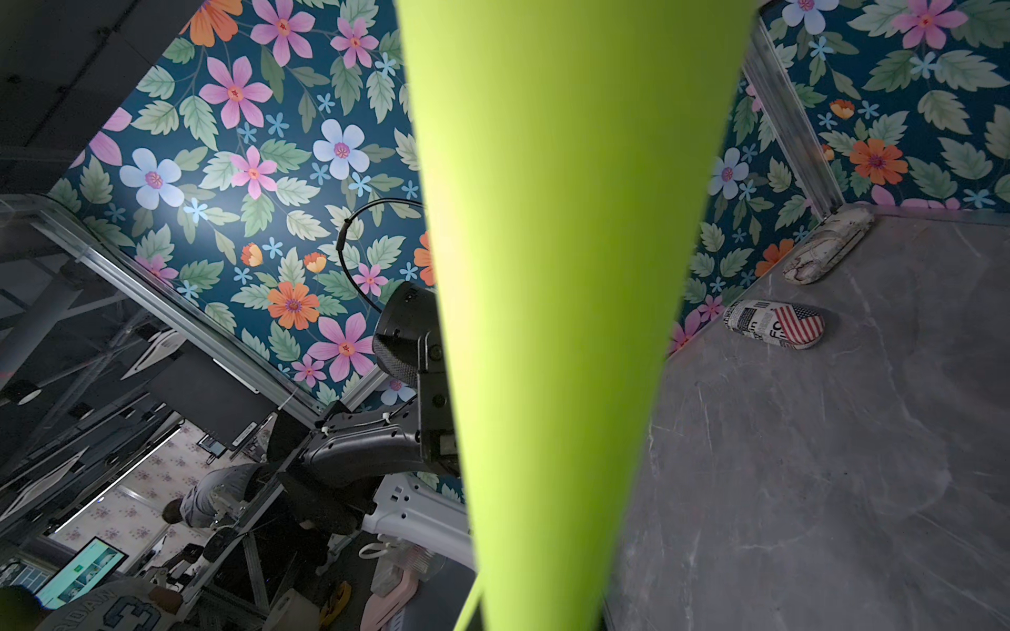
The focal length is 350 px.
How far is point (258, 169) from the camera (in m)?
0.594
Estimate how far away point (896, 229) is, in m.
0.573
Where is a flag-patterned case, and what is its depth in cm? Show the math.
Location: (776, 323)
Edge pixels: (770, 344), (777, 302)
Apparent span = sqrt((777 - 770)**2 + (344 - 302)**2) = 43 px
Real span ~ 6.7 cm
Depth = focal length * real span / apparent span = 350 * 6.7 / 43 = 54.5 cm
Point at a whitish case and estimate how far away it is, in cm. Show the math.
Location: (827, 246)
Edge pixels: (813, 230), (842, 259)
Apparent span = sqrt((842 - 813)**2 + (259 - 230)**2) = 41 px
Real span ~ 6.7 cm
Depth = focal length * real span / apparent span = 350 * 6.7 / 41 = 57.2 cm
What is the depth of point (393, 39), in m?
0.567
